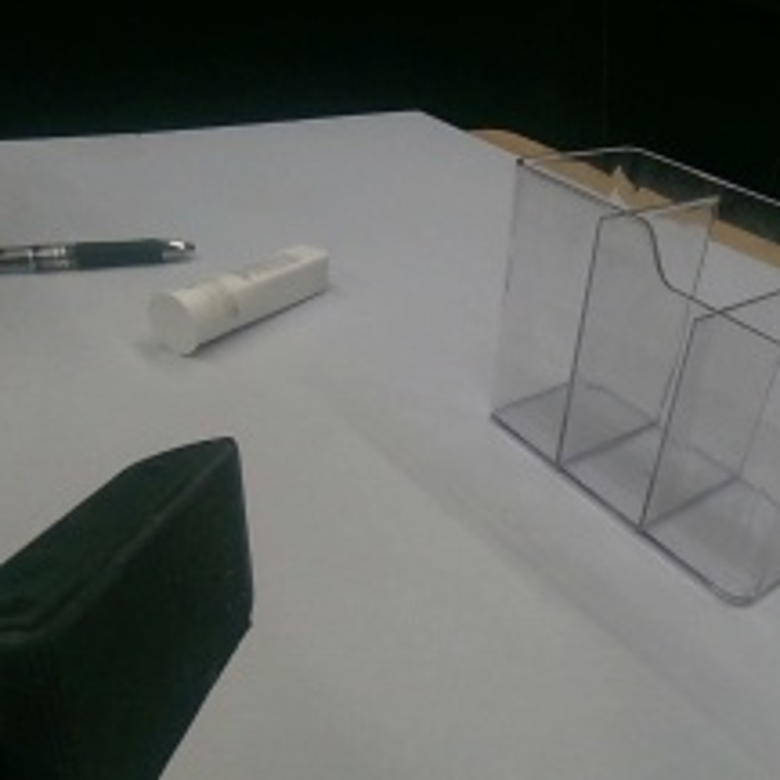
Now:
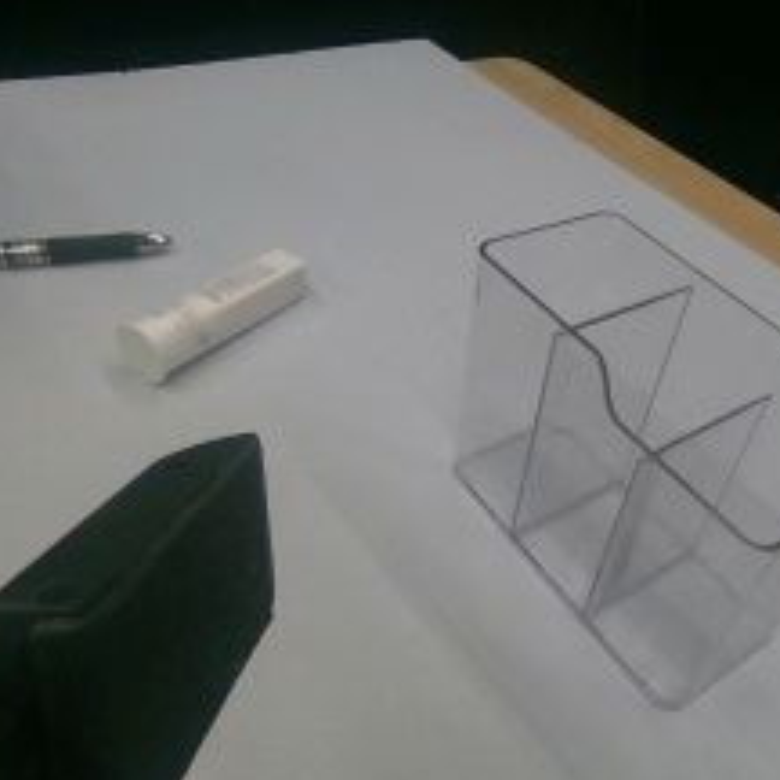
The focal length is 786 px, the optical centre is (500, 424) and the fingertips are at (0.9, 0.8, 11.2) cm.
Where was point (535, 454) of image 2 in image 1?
[573, 400]
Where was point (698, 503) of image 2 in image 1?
[767, 342]
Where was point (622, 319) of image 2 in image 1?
[663, 213]
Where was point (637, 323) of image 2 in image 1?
[675, 219]
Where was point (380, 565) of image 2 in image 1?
[428, 496]
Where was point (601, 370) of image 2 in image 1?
[651, 240]
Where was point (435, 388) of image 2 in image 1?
[462, 358]
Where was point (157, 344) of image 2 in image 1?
[190, 310]
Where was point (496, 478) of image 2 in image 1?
[536, 422]
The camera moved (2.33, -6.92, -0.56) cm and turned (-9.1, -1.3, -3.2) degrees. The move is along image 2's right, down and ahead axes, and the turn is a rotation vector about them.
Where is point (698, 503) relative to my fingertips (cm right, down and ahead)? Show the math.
Same point in image 1: (767, 342)
Lens distortion: small
Without the rotation = (767, 342) rotated by (9.1, 1.3, 3.2) degrees = (803, 228)
Shift in y = 228 - 503 = -275 px
Pixels from centre = 228 - 424 = -196 px
Depth = (focal length * move down - pixels from centre * move ahead) / shift = (786 * (-6.92) - (-196) * (-0.56)) / (-275) = (-5439.12 - 109.76) / (-275) = -5548.88 / (-275) = 20.2 cm
Right of the camera = (x - centre x) * depth / focal length = (698 - 500) * 20.2 / 786 = 5.1 cm
Down from the camera = (y - centre y) * depth / focal length = (503 - 424) * 20.2 / 786 = 2.0 cm
Offset = (right, down, depth) - fingertips = (5.1, 2.0, 20.2) - (0.9, 0.8, 11.2) = (4.2, 1.2, 9.0) cm
Between the fingers? no
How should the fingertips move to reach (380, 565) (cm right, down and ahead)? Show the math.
Same point in image 1: (428, 496)
Lens distortion: small
Without the rotation = (428, 496) rotated by (9.1, 1.3, 3.2) degrees = (446, 367)
Shift in y = 367 - 565 = -198 px
Pixels from centre = 367 - 424 = -57 px
Depth = (focal length * move down - pixels from centre * move ahead) / shift = (786 * (-6.92) - (-57) * (-0.56)) / (-198) = (-5439.12 - 31.92) / (-198) = -5471.04 / (-198) = 27.6 cm
Right of the camera = (x - centre x) * depth / focal length = (380 - 500) * 27.6 / 786 = -4.2 cm
Down from the camera = (y - centre y) * depth / focal length = (565 - 424) * 27.6 / 786 = 5.0 cm
Offset = (right, down, depth) - fingertips = (-4.2, 5.0, 27.6) - (0.9, 0.8, 11.2) = (-5.1, 4.2, 16.4) cm
Between the fingers? no
